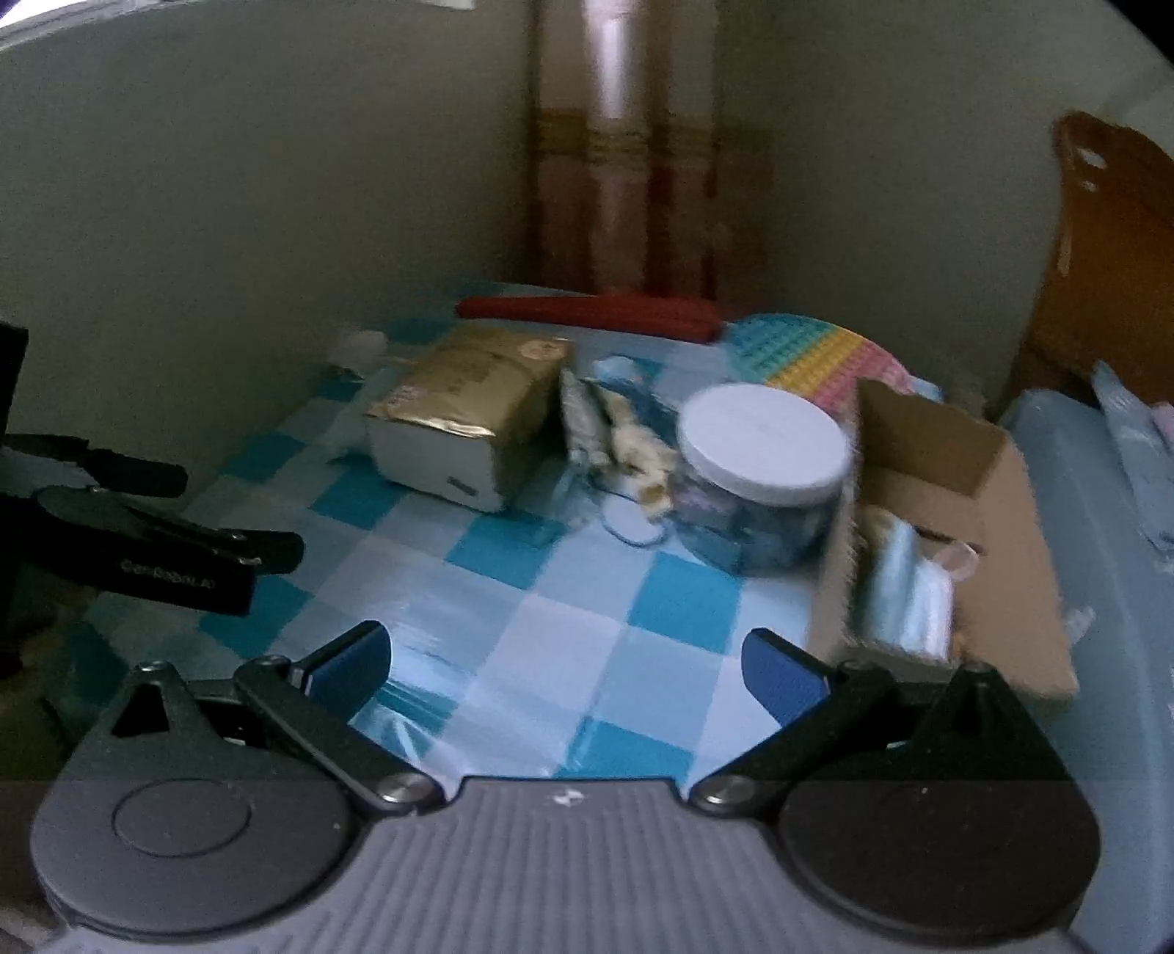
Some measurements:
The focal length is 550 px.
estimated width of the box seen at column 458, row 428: 9.7 cm
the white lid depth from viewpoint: 27.5 cm
